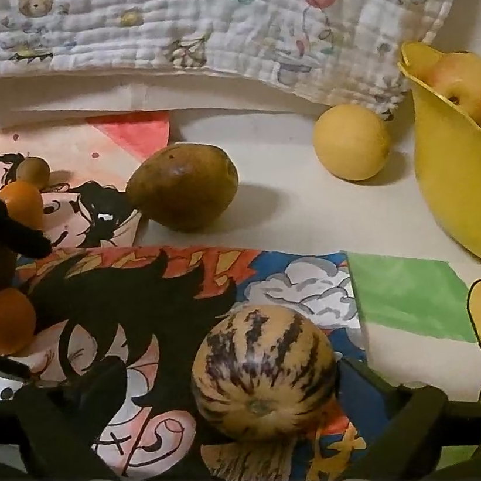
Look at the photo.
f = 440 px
Operator: Pulled directly away from the camera, would the striped tan melon lead the way ahead of the apple?
Robot: no
Operator: To list the brown pear after the orange located at (2, 323) when naming things across the image from one edge to the other, which edge, left or right, do you begin at?
Robot: left
Operator: Two claims: the orange located at (2, 323) is to the left of the yellow round fruit located at (350, 143), or the orange located at (2, 323) is to the right of the yellow round fruit located at (350, 143), from the camera's view. Which direction appears in the true claim: right or left?
Robot: left
Operator: In pixel coordinates where y counts downward from the top row, which of the brown pear or the orange located at (2, 323) has the larger y value?
Robot: the orange
Operator: If the aim is to nudge the brown pear so it ends up further from the striped tan melon, should the gripper contact the brown pear on its left or right side from the camera's perspective?
Robot: right
Operator: The apple would linger in the frame longest under a pan in which direction, right or left?
Robot: right
